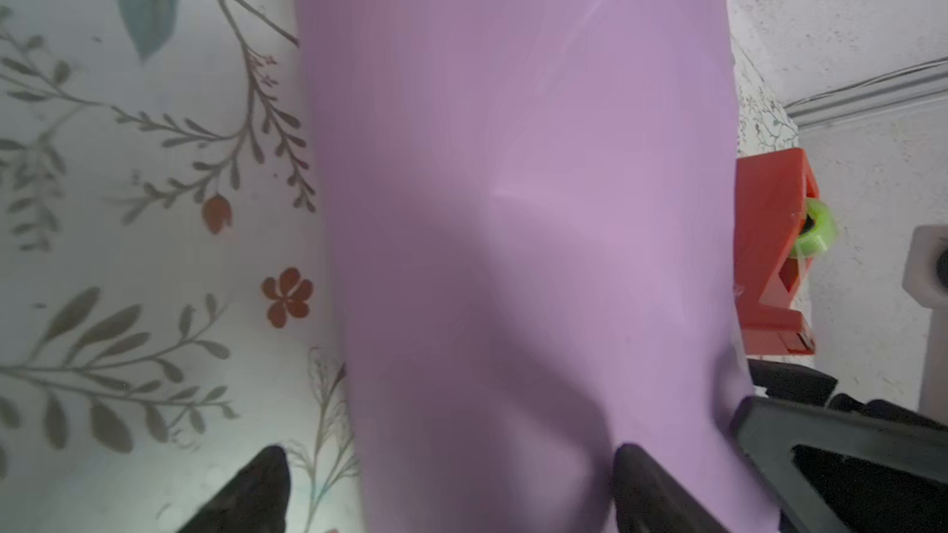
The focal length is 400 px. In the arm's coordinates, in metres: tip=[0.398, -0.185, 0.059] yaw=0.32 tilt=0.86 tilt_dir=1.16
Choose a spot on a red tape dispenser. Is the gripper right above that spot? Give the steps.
Red tape dispenser: pixel (770, 254)
Going straight down, the gripper lands at: (348, 414)
Error right in the picture ≈ 0.305 m
Error up in the picture ≈ 0.065 m
Picture right, in the arm's axes = (cos(yaw), sin(yaw)) = (cos(0.32), sin(0.32)) = (0.949, 0.315)
Picture up, in the arm's axes = (-sin(yaw), cos(yaw)) = (-0.315, 0.949)
Move = error right × picture right + error up × picture up = 0.305 × (0.949, 0.315) + 0.065 × (-0.315, 0.949) = (0.269, 0.158) m
New position = tip + move = (0.398, -0.185) + (0.269, 0.158) = (0.667, -0.027) m
Length of the move = √(0.269² + 0.158²) = 0.312 m
Lined up (within 0.02 m)? 0.312 ≥ 0.02, so no
